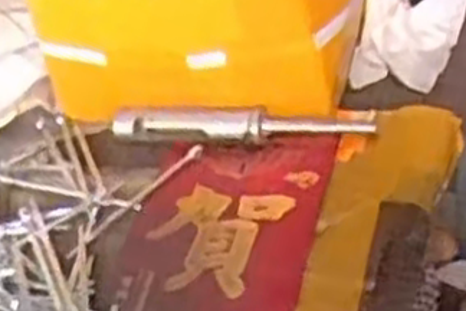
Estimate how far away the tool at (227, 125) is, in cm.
49.7
